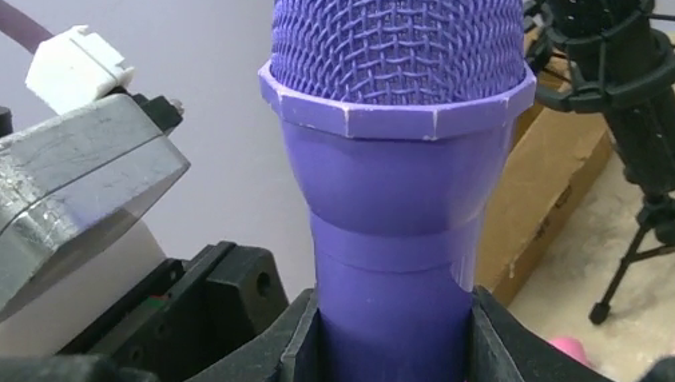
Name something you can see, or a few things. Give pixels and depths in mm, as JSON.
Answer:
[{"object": "shock-mount tripod stand", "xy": [646, 90], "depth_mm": 242}]

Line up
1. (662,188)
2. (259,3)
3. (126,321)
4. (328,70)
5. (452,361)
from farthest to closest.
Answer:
(259,3) → (662,188) → (126,321) → (452,361) → (328,70)

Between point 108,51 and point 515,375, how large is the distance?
0.372ft

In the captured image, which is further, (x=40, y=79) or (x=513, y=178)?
(x=513, y=178)

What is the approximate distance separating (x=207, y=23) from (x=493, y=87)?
55.9 cm

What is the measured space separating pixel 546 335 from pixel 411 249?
501 mm

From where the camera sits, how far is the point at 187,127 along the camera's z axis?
60.5cm

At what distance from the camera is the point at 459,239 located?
0.347 ft

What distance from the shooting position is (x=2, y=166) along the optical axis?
12.1 cm

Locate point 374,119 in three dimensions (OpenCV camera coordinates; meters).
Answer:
(0.006, -0.011, 0.088)

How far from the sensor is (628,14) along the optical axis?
0.246 m

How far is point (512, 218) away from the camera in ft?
1.727

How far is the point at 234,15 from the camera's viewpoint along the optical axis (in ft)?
2.032

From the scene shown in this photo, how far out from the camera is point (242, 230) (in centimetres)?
64.9

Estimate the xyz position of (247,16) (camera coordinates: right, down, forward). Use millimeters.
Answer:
(-95, -188, 628)

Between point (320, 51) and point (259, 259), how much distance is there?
0.343 ft

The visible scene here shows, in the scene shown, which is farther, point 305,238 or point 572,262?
point 305,238

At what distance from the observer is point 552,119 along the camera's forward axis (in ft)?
1.764
